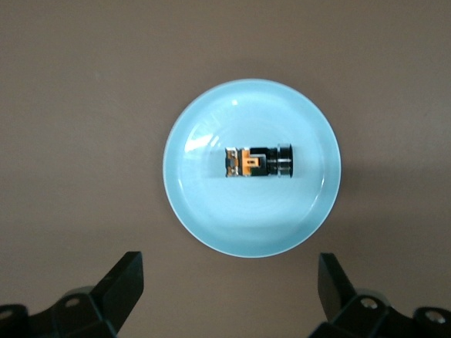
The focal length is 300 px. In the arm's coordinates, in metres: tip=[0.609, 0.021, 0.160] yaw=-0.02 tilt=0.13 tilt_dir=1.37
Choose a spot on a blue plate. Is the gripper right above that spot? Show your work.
Blue plate: pixel (260, 216)
Spot straight below the gripper: (236, 219)
Offset right in the image ~ 0.027 m
Offset up in the image ~ 0.002 m
Image right, in the arm's axes = (cos(yaw), sin(yaw)) = (cos(-0.02), sin(-0.02)) = (1.000, -0.020)
Image up, in the arm's axes = (-sin(yaw), cos(yaw)) = (0.020, 1.000)
Move = offset right * image right + offset up * image up = 0.027 * (1.000, -0.020) + 0.002 * (0.020, 1.000) = (0.027, 0.001) m
New position = tip + move = (0.609, 0.021) + (0.027, 0.001) = (0.636, 0.022) m
Distance to move = sqrt(0.027**2 + 0.001**2) = 0.027 m
Lined up (within 0.02 m)? 0.027 >= 0.02, so no
